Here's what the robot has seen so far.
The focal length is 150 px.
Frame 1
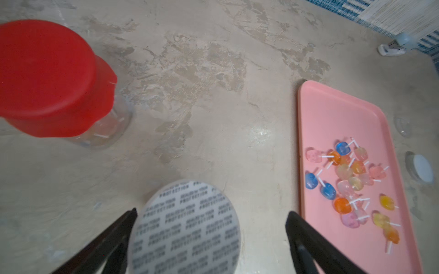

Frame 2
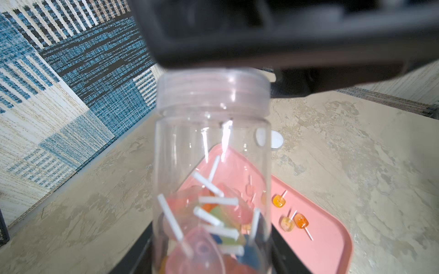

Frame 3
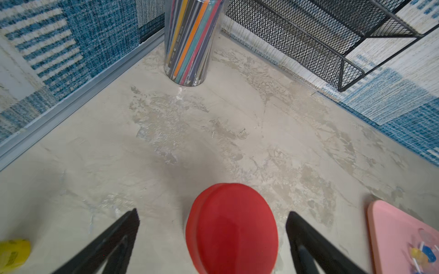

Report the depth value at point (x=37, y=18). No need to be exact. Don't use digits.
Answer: Nineteen centimetres.
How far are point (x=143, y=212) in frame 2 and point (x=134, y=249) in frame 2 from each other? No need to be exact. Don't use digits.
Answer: Thirty-two centimetres.
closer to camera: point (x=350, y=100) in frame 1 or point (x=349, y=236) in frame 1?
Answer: Point (x=349, y=236) in frame 1.
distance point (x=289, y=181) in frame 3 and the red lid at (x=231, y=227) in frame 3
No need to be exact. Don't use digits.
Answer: Nineteen centimetres.
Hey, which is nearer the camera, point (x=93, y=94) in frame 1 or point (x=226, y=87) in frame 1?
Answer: Point (x=93, y=94) in frame 1.
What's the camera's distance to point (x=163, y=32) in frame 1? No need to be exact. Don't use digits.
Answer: Twenty-five centimetres.
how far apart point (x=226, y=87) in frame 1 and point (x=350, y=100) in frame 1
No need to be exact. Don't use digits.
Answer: Twenty-seven centimetres.
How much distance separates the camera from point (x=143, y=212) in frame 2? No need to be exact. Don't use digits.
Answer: Thirty-four centimetres.
